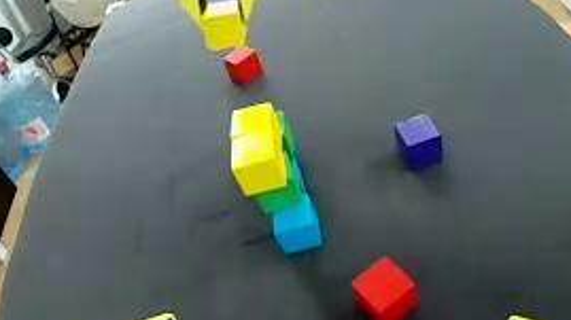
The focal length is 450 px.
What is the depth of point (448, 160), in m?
0.375
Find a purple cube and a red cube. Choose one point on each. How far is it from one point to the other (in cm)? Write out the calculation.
Purple cube: at (419, 140), depth ≈ 35.5 cm
Red cube: at (387, 293), depth ≈ 27.2 cm
Difference in the image plane ≈ 10.5 cm
Depth difference = 35.5 - 27.2 = 8.3 cm
Total distance = √(difference in the image plane² + depth difference²) = √(10.5² + 8.3²) = 13.4 cm
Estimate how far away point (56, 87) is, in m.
2.180
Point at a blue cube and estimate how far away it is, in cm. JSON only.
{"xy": [298, 229], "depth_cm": 32.2}
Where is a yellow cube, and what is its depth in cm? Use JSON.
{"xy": [221, 22], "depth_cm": 33.7}
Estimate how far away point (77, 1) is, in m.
1.797
